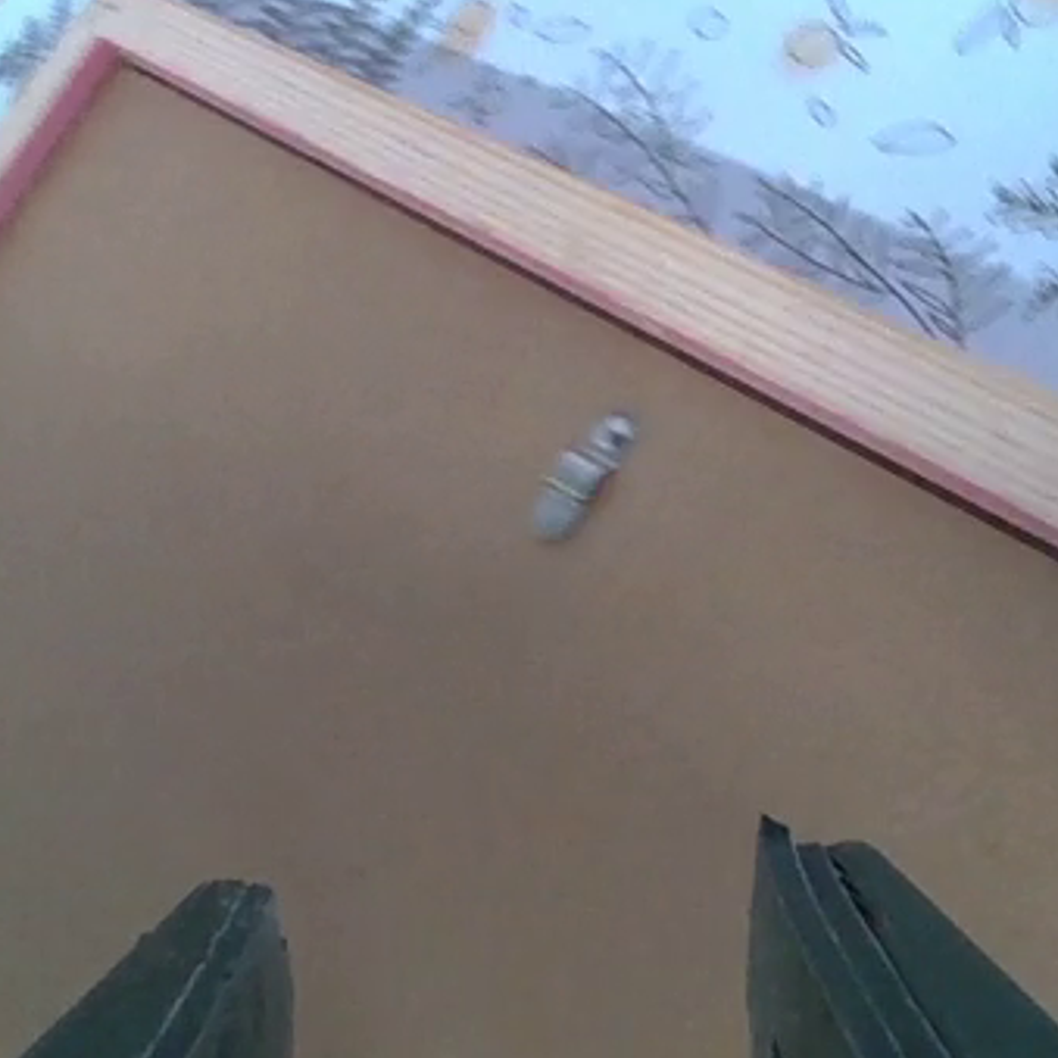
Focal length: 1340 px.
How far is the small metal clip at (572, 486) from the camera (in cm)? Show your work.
Actual size ≈ 2.3 cm
Edges: (539, 538), (619, 415)
Apparent size = √((619 − 539)² + (538 − 415)²) = 147 px
Depth = focal length × actual size / apparent size = 1340 × 2.3 / 147 = 21.0 cm
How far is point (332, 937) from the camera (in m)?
0.20
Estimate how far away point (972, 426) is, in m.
0.17
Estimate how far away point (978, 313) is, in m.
0.20
